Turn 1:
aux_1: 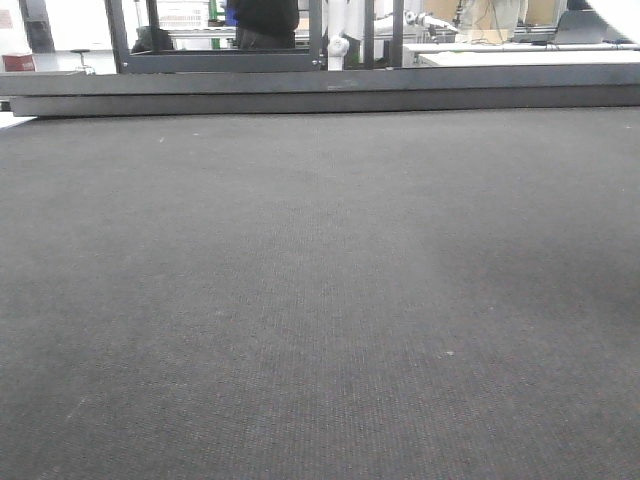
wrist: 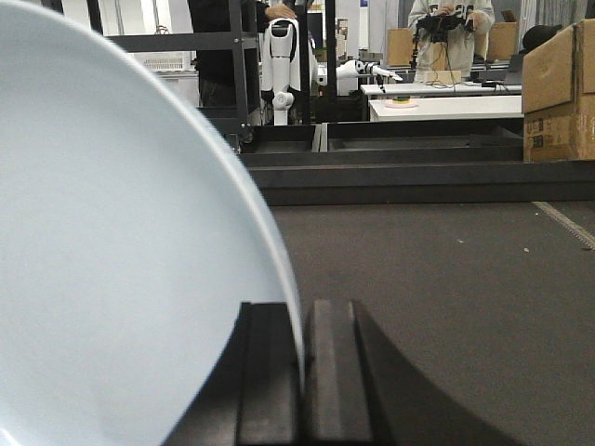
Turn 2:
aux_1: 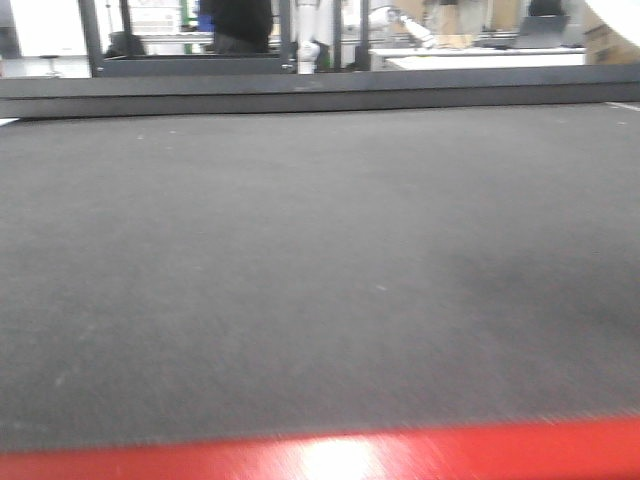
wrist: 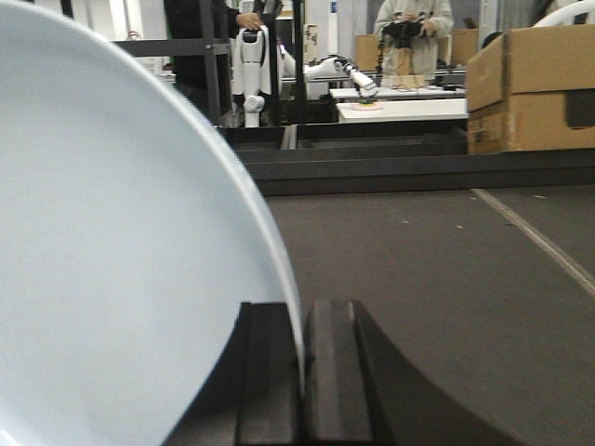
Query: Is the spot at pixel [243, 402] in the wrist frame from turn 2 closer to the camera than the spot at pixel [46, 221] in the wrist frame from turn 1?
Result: Yes
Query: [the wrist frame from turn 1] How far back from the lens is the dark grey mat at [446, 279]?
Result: Approx. 684mm
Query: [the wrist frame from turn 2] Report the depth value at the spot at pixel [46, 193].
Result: Approx. 146mm
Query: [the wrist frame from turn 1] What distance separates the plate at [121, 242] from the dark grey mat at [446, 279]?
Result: Approx. 613mm
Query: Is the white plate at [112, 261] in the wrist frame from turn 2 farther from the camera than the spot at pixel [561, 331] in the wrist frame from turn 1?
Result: No
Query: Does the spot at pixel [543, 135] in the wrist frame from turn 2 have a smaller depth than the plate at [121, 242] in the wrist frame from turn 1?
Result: No
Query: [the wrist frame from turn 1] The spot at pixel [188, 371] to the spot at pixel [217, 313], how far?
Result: Approx. 23mm
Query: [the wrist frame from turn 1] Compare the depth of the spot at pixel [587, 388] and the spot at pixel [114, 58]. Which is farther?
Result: The spot at pixel [587, 388]
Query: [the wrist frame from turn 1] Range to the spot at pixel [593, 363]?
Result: Approx. 491mm
